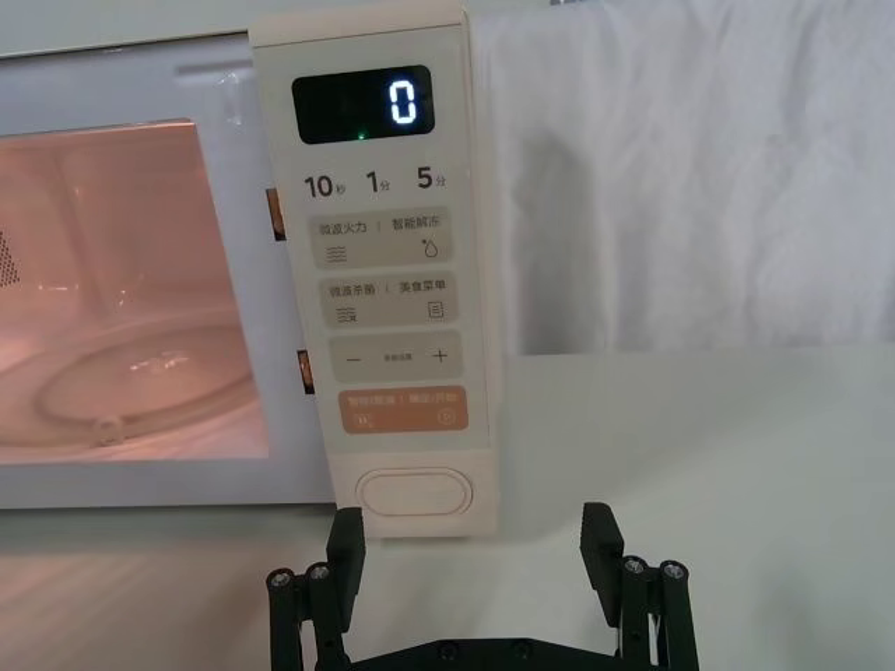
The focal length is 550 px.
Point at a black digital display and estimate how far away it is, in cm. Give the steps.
Pixel: (368, 104)
Endpoints: (297, 112), (432, 98)
Size in pixels = sqrt((432 - 297)**2 + (112 - 98)**2) = 136 px
Real size ~ 5.2 cm
Distance from the camera = focal length * real size / size in pixels = 550 * 5.2 / 136 = 21.0 cm
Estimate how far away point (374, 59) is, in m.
0.199
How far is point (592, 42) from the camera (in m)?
0.485
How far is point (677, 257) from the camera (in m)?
0.544
